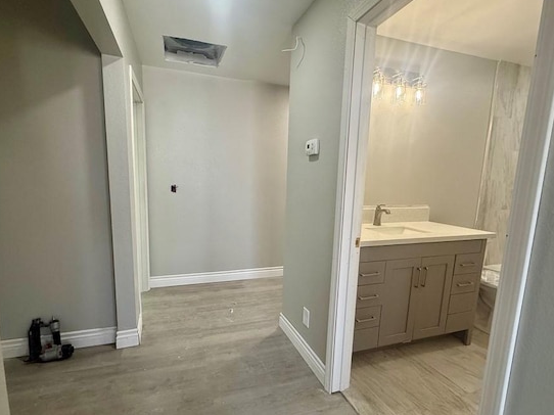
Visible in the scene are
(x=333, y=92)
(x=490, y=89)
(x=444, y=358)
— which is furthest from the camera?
(x=490, y=89)

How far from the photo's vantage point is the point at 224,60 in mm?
2656

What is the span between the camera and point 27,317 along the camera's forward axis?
5.97 ft

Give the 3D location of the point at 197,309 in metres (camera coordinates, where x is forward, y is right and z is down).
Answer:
(2.64, -0.76, 0.97)

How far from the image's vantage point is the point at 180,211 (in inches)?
123

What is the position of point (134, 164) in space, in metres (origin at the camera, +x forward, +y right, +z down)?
(2.33, -1.19, -0.36)

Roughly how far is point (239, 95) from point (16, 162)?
2.14 meters

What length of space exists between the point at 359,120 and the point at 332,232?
0.61 metres

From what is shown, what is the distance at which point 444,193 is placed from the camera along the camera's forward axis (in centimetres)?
277

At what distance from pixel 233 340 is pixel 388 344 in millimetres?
1147

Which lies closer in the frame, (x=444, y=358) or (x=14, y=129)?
(x=14, y=129)

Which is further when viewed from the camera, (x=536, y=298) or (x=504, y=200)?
(x=504, y=200)

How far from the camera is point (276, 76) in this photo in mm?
3067

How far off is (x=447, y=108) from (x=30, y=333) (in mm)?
3682

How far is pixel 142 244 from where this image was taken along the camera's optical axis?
2884mm

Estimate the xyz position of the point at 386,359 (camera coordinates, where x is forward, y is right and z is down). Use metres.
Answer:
(2.06, 0.78, 1.09)

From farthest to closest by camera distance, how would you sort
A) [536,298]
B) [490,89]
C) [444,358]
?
[490,89], [444,358], [536,298]

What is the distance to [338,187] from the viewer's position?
1583 millimetres

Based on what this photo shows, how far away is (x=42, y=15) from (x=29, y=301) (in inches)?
71.7

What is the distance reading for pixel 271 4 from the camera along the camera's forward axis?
1840mm

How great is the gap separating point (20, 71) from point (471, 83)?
11.3 ft

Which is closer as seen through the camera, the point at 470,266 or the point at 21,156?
the point at 21,156

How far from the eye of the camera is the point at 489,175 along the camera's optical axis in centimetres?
285
